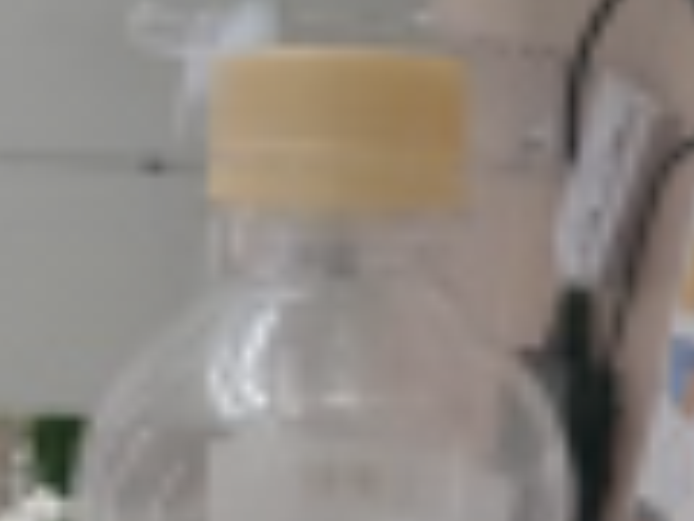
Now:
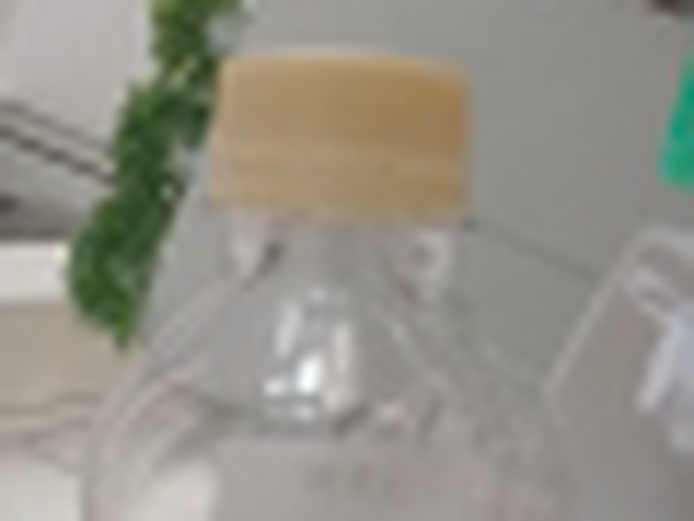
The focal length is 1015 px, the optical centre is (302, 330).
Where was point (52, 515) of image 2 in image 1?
out of view
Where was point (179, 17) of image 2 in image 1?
out of view
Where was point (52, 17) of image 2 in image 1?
out of view
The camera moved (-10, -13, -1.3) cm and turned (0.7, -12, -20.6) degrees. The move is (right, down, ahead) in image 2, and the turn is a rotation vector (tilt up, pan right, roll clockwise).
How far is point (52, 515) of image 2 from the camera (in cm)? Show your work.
Match in image 1: out of view, so can't triangulate
Estimated depth ~ 573.5 cm
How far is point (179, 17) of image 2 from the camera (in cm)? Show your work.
Match in image 1: out of view, so can't triangulate
Estimated depth ~ 307.3 cm
